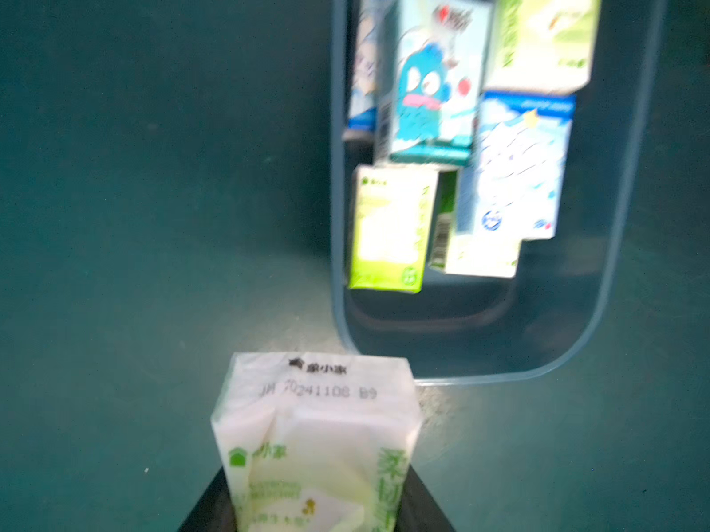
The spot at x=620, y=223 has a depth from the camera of 19 cm.
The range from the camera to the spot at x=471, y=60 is 17 cm.
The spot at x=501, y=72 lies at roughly 17 cm from the camera.
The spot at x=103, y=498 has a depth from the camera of 22 cm.
